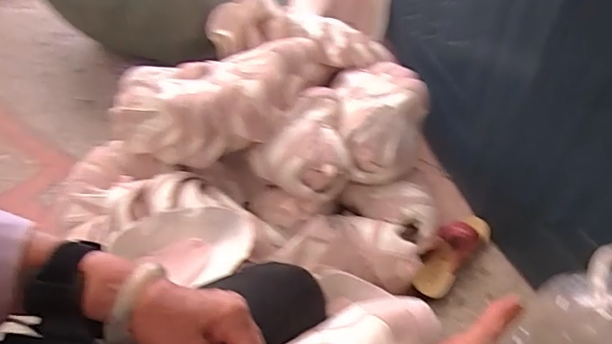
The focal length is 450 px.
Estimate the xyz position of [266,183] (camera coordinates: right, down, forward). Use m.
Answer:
(-0.076, 0.029, 0.982)

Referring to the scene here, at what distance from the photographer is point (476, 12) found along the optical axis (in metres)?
0.826

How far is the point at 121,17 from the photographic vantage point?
1.195 m

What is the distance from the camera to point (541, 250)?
31.31 inches

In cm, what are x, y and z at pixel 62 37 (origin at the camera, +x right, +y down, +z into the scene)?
(-69.1, -38.4, 149.4)

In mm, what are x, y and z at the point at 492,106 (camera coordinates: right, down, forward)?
(357, -125, 819)

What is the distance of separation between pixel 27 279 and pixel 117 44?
43.98 inches

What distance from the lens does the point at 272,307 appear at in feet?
1.578

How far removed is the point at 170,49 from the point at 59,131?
337 mm

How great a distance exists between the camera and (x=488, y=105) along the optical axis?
83.5 centimetres

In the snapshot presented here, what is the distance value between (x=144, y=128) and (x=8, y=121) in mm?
579

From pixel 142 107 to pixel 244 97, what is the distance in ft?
0.697

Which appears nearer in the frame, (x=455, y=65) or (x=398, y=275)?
(x=398, y=275)

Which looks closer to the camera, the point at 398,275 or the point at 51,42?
the point at 398,275

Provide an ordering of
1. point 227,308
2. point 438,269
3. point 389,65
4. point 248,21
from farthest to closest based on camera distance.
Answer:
point 248,21 > point 389,65 > point 438,269 > point 227,308

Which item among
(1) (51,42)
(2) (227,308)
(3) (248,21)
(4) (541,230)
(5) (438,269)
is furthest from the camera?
(1) (51,42)

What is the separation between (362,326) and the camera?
0.452 m

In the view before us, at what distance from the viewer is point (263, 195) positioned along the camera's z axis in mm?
984

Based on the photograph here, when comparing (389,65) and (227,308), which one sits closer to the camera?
(227,308)

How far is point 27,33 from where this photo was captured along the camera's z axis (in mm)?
1559

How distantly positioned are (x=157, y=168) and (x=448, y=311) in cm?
65.2

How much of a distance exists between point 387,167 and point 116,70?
0.904 meters

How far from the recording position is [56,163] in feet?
3.905
